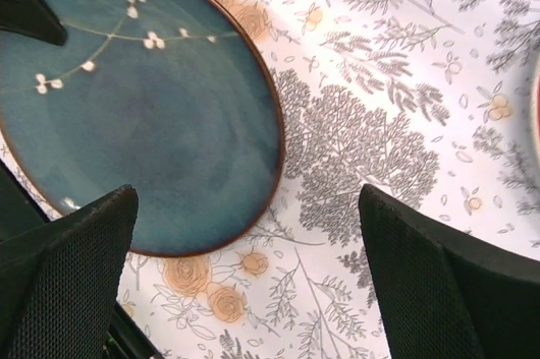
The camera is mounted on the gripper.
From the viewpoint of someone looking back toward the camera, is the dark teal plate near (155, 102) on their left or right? Right.
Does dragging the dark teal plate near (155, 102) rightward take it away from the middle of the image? No.
